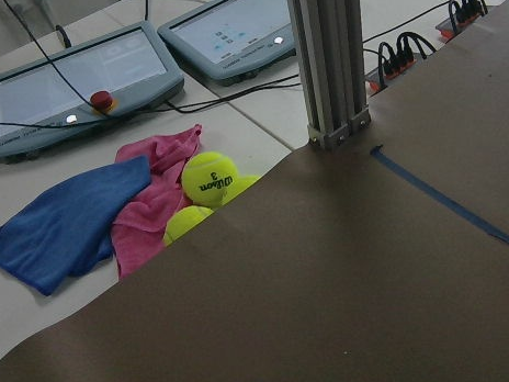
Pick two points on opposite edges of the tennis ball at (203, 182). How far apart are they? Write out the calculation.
Actual span ≈ 6.2 cm
Opposite edges: (192, 200), (221, 155)
Span in the image = √((221 − 192)² + (200 − 155)²) = 54 px
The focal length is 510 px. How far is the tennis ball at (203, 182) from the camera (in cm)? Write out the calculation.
Distance = focal length × actual span / span in the image = 510 × 6.2 / 54 = 58.6 cm
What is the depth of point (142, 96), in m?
0.74
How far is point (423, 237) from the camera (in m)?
0.45
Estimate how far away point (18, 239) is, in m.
0.59
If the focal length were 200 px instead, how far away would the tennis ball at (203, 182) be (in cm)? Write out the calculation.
Distance = focal length × actual span / span in the image = 200 × 6.2 / 54 = 23.0 cm
